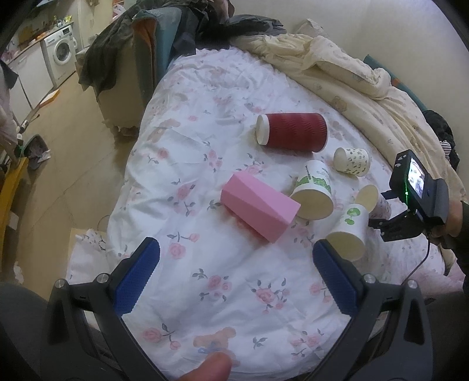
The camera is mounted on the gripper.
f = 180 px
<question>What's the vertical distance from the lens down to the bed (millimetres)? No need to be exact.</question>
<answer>233 mm</answer>
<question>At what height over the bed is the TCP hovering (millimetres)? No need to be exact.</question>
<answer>105 mm</answer>
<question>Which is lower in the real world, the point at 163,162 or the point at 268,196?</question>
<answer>the point at 163,162</answer>
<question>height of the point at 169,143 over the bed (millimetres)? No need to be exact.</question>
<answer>24 mm</answer>
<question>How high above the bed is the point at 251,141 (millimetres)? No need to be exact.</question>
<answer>0 mm</answer>
